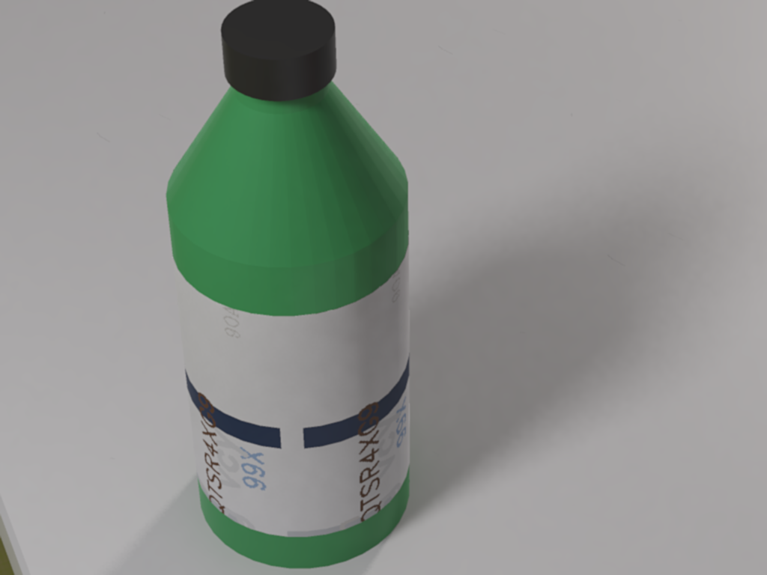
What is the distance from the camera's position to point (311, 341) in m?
0.522

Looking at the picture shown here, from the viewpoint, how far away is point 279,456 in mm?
552

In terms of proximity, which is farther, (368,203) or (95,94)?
(95,94)

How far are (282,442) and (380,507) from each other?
0.164 feet

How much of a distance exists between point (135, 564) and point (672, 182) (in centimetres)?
26.7

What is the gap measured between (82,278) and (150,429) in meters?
0.084

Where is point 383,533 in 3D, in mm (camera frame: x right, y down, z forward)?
(0, 77, 591)

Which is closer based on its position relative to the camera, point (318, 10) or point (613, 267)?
point (318, 10)

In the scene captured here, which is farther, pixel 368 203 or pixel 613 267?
pixel 613 267

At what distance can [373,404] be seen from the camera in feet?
1.806

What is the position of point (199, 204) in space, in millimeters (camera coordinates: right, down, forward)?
(-50, -22, 511)

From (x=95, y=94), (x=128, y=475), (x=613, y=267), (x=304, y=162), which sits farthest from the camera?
(x=95, y=94)

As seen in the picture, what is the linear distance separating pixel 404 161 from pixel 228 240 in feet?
0.796

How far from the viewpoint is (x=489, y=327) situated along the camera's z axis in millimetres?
667

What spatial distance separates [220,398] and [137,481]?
0.266ft

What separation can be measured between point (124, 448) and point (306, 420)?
0.345ft

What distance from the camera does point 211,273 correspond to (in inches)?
20.22

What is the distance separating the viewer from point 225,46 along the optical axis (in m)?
0.490

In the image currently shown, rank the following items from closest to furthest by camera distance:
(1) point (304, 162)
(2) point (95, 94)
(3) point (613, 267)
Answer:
(1) point (304, 162)
(3) point (613, 267)
(2) point (95, 94)

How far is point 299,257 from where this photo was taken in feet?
1.652

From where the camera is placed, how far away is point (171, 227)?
0.525 m

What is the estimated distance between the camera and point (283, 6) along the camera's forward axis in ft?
1.645

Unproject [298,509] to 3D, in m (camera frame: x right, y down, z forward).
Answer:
(-0.026, 0.067, 0.567)
